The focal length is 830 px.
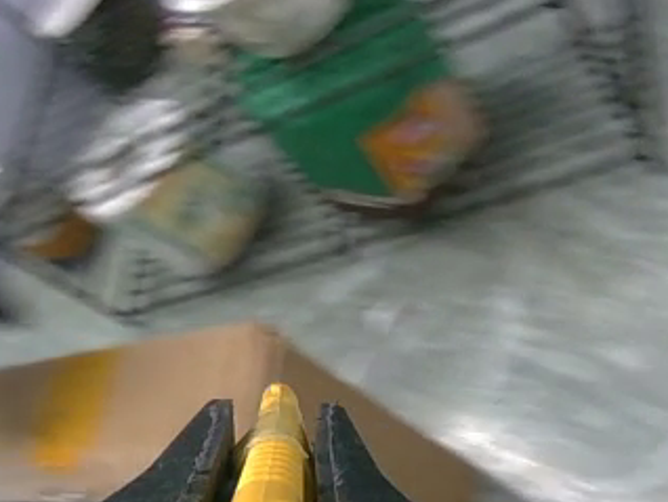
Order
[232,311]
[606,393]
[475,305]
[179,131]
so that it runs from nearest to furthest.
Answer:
1. [606,393]
2. [475,305]
3. [179,131]
4. [232,311]

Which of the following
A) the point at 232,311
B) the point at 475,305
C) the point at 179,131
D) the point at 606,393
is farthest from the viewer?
the point at 232,311

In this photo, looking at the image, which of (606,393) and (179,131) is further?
(179,131)

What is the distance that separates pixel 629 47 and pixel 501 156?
0.319 ft

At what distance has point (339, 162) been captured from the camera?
0.497 metres

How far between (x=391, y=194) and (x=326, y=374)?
18.8cm

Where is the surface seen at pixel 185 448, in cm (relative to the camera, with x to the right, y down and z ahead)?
(-2.1, 2.8, 11.5)

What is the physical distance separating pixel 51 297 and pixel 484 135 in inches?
18.20

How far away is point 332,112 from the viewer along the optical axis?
1.510ft

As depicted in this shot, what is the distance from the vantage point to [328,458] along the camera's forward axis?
0.363 feet

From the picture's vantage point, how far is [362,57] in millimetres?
454

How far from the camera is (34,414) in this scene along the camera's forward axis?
0.391 m

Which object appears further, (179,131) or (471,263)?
(179,131)

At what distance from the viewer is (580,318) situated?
447 mm

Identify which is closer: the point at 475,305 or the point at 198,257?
the point at 475,305

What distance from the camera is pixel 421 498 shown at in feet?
1.281

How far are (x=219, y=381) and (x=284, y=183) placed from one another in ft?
1.102

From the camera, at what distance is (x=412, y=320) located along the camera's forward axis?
1.688 ft

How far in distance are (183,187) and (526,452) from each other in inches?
11.49

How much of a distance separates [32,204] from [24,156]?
191 mm

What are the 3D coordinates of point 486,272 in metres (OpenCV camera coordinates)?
(0.090, 0.013, 0.498)

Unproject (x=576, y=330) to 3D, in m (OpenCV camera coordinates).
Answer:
(0.130, 0.043, 0.445)

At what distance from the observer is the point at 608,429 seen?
1.339 ft
